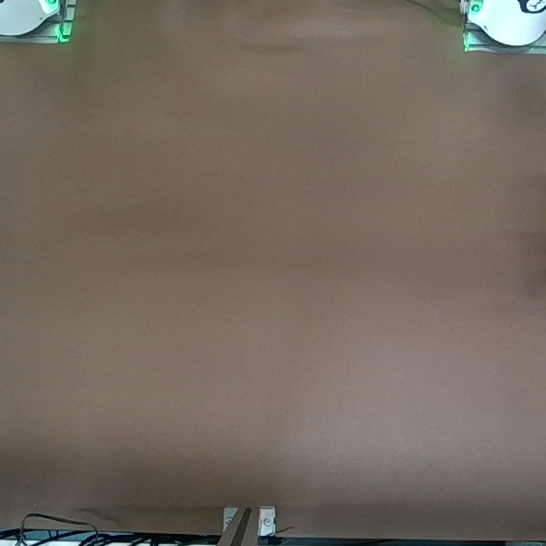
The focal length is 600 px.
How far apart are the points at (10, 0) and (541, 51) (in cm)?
107.5
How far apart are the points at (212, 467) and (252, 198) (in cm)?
48.1
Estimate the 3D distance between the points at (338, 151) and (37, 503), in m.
0.811
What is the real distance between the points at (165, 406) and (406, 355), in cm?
42.1
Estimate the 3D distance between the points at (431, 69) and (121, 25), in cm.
64.9
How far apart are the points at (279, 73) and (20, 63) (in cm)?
53.1
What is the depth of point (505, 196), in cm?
113.8
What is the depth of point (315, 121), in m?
1.185
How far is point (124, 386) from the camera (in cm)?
102.4
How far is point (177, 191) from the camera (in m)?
1.144
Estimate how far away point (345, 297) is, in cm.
107.7
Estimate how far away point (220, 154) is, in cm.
116.3
